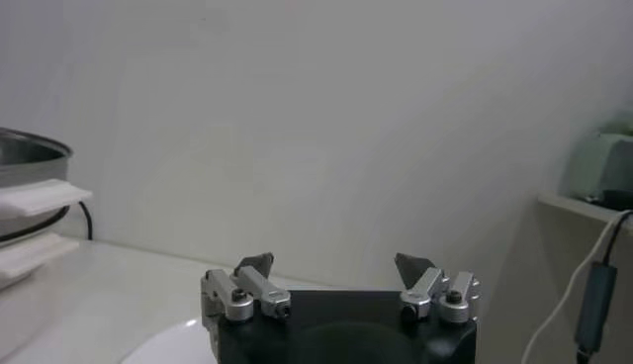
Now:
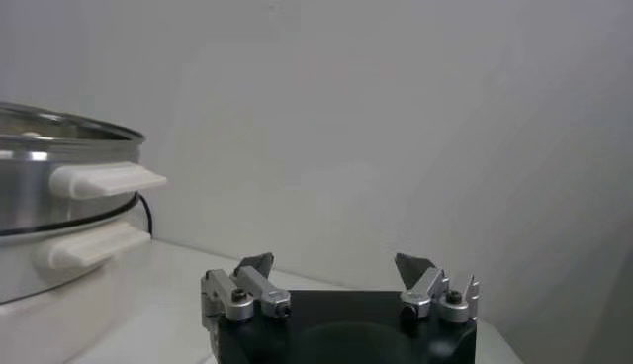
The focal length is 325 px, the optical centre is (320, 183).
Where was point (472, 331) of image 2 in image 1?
on the gripper
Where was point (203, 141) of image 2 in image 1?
[139, 145]
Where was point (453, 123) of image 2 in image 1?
[370, 128]
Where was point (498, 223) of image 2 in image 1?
[411, 215]
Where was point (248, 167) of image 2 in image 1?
[185, 169]
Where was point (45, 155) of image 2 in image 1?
out of view
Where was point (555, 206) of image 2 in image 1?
[457, 199]
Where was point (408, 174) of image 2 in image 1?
[333, 174]
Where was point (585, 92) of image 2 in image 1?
[478, 102]
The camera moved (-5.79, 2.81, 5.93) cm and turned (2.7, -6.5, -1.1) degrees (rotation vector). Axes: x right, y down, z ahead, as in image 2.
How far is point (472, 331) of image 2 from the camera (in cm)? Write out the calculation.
Same point in image 1: it moves with the camera, so can't triangulate
Depth ~ 14.0 cm
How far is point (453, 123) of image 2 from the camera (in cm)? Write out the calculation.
Same point in image 1: (370, 128)
Lens distortion: small
Without the rotation = (370, 128) rotated by (-2.7, 6.5, 1.1) degrees = (409, 144)
Shift in x = 409 - 453 = -44 px
Pixels from centre = 409 - 320 = 89 px
Depth = (focal length * move right - pixels from centre * move ahead) / shift = (325 * (-5.79) - 89 * 5.93) / (-44) = (-1881.75 - 527.77) / (-44) = -2409.52 / (-44) = 54.8 cm
